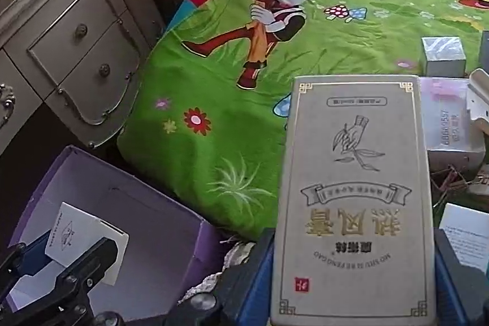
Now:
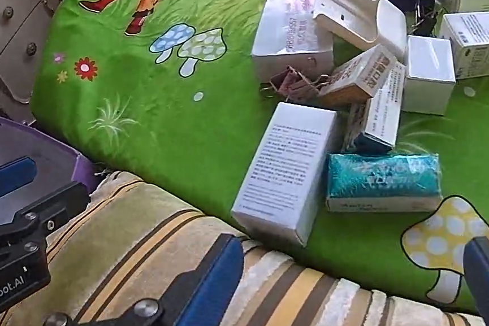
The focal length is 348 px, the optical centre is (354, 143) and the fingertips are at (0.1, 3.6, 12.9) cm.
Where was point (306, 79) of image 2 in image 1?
[463, 179]
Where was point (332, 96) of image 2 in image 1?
out of view
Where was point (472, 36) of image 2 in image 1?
out of view
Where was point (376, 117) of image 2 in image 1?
out of view
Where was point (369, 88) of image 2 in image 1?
out of view
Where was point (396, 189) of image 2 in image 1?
out of view
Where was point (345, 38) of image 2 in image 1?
out of view
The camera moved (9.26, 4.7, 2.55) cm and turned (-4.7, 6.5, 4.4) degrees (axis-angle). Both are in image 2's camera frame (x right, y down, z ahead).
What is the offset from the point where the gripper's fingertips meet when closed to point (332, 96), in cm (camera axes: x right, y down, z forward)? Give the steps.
In image 1: out of view, so can't triangulate
Estimated depth ≈ 23.9 cm
Right of the camera = (x − centre x) × depth / focal length = (332 − 354) × 23.9 / 348 = -1.5 cm
Down from the camera = (y − centre y) × depth / focal length = (96 − 143) × 23.9 / 348 = -3.2 cm
Offset = (right, down, depth) − fingertips = (-1.5, -3.2, 23.9) − (0.1, 3.6, 12.9) = (-1.6, -6.8, 11.0) cm
Is that point where the fingertips would close? no
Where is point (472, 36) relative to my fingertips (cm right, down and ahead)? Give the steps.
In image 1: out of view, so can't triangulate
Estimated depth ≈ 24.9 cm
Right of the camera ≈ 9.1 cm
Down from the camera ≈ -8.3 cm
Offset = (right, down, depth) − fingertips = (9.1, -8.3, 24.9) − (0.1, 3.6, 12.9) = (9.0, -11.9, 12.0) cm
Is that point where the fingertips would close? no
